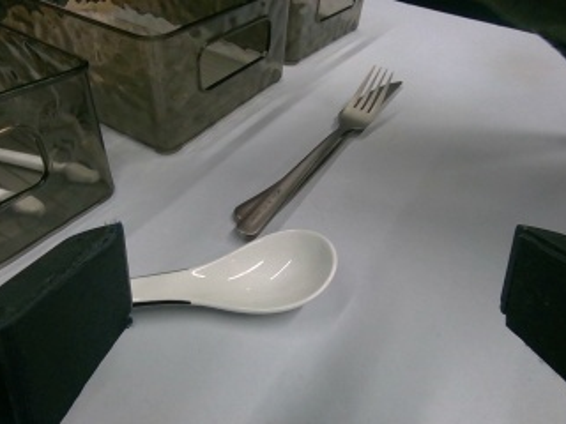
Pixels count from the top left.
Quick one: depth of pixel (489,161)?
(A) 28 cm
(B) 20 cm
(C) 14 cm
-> (A)
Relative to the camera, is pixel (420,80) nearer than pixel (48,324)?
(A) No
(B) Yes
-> (A)
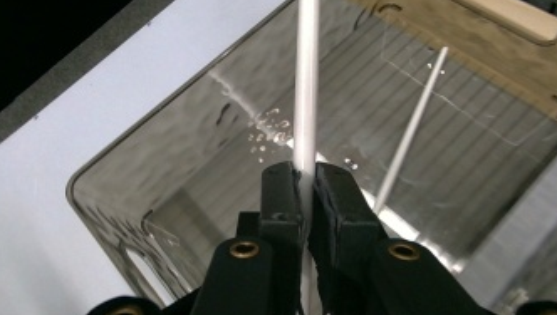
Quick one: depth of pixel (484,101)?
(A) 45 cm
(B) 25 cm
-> (B)
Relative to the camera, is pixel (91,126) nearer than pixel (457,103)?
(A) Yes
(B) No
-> (B)
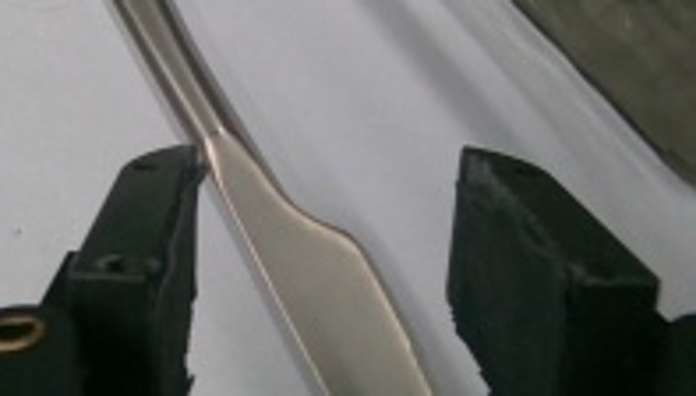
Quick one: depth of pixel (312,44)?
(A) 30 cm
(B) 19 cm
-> (B)
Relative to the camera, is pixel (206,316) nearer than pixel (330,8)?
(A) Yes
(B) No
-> (A)
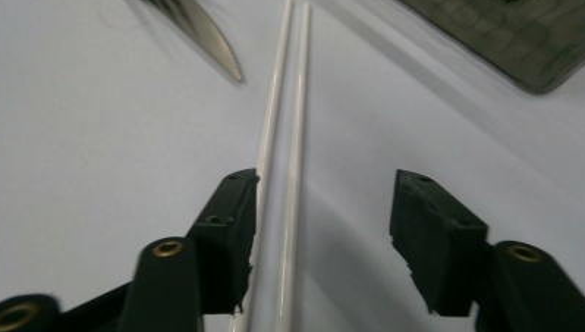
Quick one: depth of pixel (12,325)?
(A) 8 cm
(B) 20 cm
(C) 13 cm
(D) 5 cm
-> (D)
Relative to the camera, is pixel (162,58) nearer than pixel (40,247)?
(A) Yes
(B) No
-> (B)
